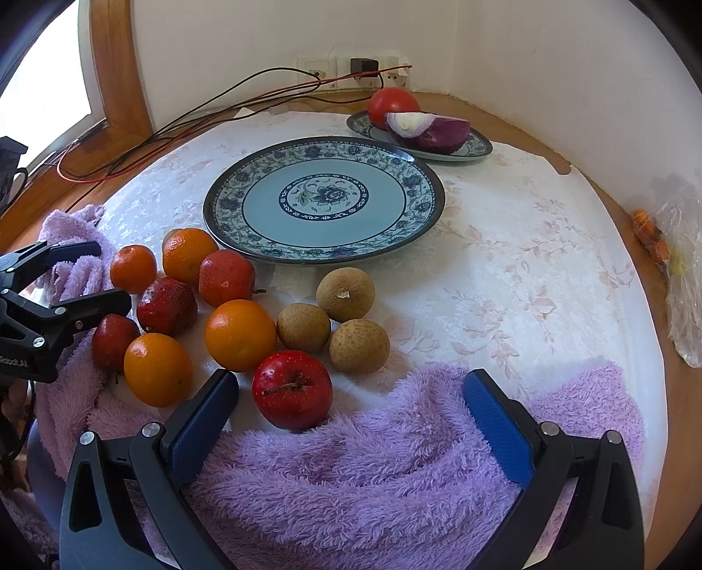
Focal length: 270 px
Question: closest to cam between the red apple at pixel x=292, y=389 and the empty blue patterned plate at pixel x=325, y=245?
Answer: The red apple.

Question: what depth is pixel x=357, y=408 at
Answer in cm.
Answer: About 10.5 cm.

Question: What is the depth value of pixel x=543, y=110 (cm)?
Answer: About 34.2 cm.

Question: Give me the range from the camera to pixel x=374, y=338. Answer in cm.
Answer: About 10.5 cm.

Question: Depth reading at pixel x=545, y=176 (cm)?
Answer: About 24.8 cm.

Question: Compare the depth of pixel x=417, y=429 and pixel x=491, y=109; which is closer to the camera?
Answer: Pixel x=417, y=429.

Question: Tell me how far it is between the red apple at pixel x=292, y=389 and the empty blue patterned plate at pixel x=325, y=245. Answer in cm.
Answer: About 9.4 cm.

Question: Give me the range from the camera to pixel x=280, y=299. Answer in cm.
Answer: About 14.0 cm.

